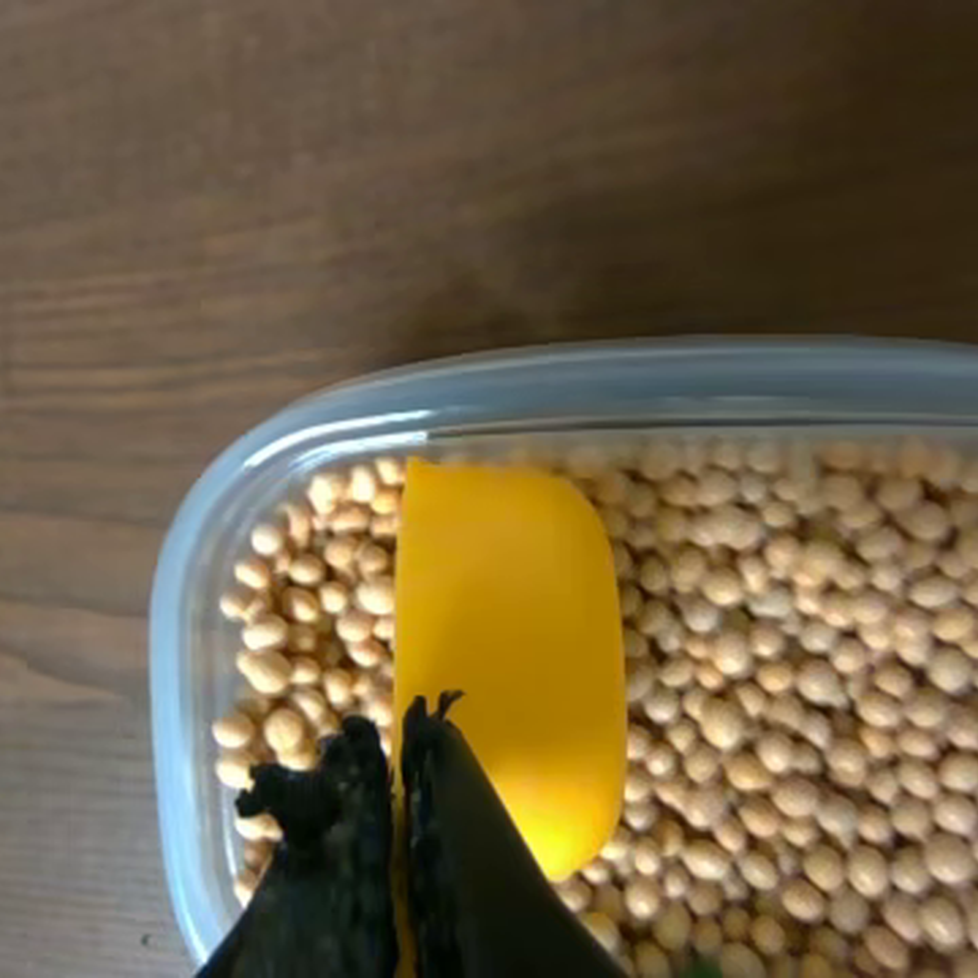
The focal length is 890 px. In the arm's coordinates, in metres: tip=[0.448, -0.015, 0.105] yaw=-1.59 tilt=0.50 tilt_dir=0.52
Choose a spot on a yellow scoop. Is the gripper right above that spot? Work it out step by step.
Yellow scoop: at (541, 702)
Spot straight below the gripper: (504, 633)
Offset right in the picture ≈ 0.016 m
Offset up in the picture ≈ 0.006 m, ignoring height (the point only appears below the landing spot because of the viewpoint)
Picture right, in the arm's axes = (cos(yaw), sin(yaw)) = (cos(-1.59), sin(-1.59)) = (-0.019, -1.000)
Picture up, in the arm's axes = (-sin(yaw), cos(yaw)) = (1.000, -0.019)
Move = offset right * picture right + offset up * picture up = 0.016 * (-0.019, -1.000) + 0.006 * (1.000, -0.019) = (0.006, -0.016) m
New position = tip + move = (0.448, -0.015) + (0.006, -0.016) = (0.454, -0.031) m
Distance to move = sqrt(0.006^2 + (-0.016)^2) = 0.017 m
Lined up (within 0.02 m)? 0.017 < 0.02, so yes
